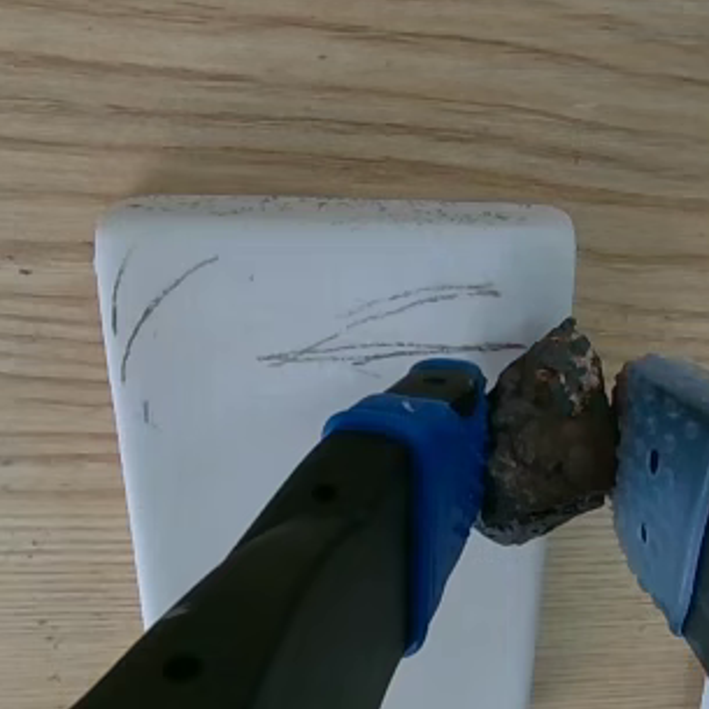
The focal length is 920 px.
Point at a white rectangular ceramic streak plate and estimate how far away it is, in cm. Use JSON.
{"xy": [238, 452], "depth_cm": 12.2}
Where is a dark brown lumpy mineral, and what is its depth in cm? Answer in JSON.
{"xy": [547, 431], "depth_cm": 13.4}
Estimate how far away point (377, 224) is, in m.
0.115
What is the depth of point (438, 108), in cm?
12.0
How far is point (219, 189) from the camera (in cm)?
12.2
